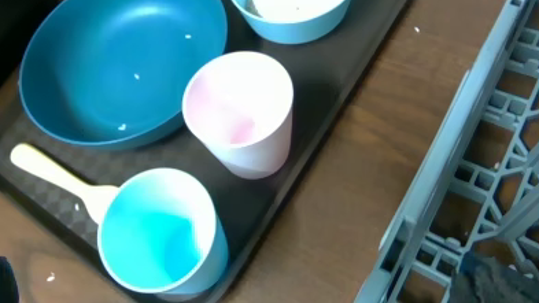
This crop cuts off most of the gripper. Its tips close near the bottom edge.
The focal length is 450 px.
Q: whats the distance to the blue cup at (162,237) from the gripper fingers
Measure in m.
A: 0.247 meters.
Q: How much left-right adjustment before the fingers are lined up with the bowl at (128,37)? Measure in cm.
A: Left 10.5 centimeters.
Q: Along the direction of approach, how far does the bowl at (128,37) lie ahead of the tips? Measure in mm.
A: 391 millimeters.
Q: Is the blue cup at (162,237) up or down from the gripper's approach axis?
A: Down.
